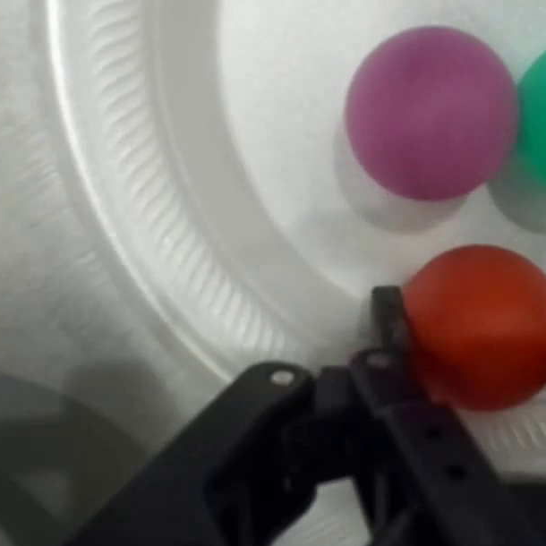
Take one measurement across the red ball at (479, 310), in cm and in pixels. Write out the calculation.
Physical size ~ 3.8 cm
Edge pixels: (457, 247), (512, 406)
Apparent size = sqrt((512 - 457)**2 + (406 - 247)**2) = 168 px
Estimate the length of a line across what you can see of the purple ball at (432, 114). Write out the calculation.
Physical size ~ 3.7 cm
Edge pixels: (370, 52), (492, 174)
Apparent size = sqrt((492 - 370)**2 + (174 - 52)**2) = 173 px
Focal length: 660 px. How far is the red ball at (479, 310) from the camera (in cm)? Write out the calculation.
Depth = focal length * physical size / apparent size = 660 * 3.8 / 168 = 14.9 cm
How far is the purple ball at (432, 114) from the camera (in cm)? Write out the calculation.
Depth = focal length * physical size / apparent size = 660 * 3.7 / 173 = 14.1 cm
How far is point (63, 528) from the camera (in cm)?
19.5
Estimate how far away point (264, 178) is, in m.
0.172
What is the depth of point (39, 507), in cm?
19.3
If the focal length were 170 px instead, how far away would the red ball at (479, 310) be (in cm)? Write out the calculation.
Depth = focal length * physical size / apparent size = 170 * 3.8 / 168 = 3.8 cm
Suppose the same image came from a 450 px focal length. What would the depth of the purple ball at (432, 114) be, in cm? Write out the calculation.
Depth = focal length * physical size / apparent size = 450 * 3.7 / 173 = 9.6 cm
